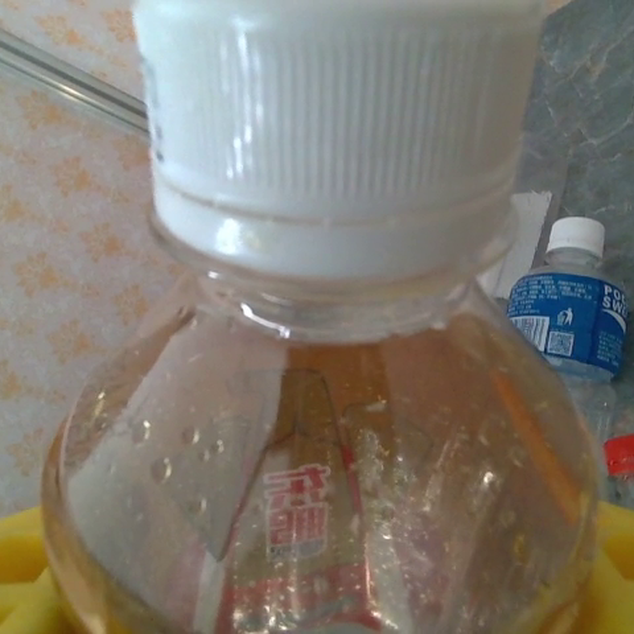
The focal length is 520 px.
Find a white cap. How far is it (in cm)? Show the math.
Position in the image: (581, 234)
Edges: (552, 232), (604, 239)
Span in pixels = √((604 − 552)² + (239 − 232)²) = 52 px
Real span ≈ 2.9 cm
Distance = focal length × real span / span in pixels = 520 × 2.9 / 52 = 29.0 cm
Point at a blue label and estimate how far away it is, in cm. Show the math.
Position in the image: (573, 316)
Edges: (558, 358), (579, 274)
Span in pixels = √((579 − 558)² + (358 − 274)²) = 87 px
Real span ≈ 4.7 cm
Distance = focal length × real span / span in pixels = 520 × 4.7 / 87 = 28.1 cm
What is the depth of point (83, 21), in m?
0.59
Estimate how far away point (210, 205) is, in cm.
6.1
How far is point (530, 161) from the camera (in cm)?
40.2
